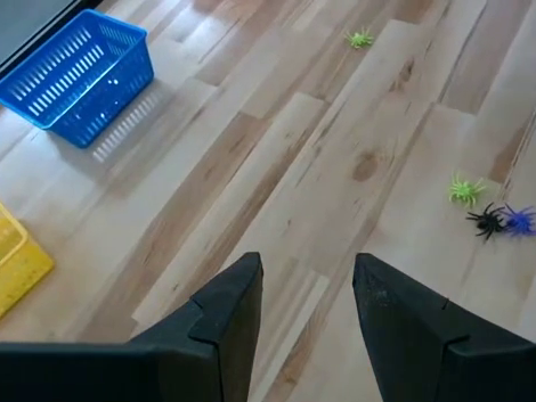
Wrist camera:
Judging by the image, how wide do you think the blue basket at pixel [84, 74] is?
Approximately 16.6 cm.

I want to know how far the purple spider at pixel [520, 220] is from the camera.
It's about 29.9 cm away.

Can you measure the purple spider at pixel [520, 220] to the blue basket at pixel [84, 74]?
That's roughly 50.4 cm.

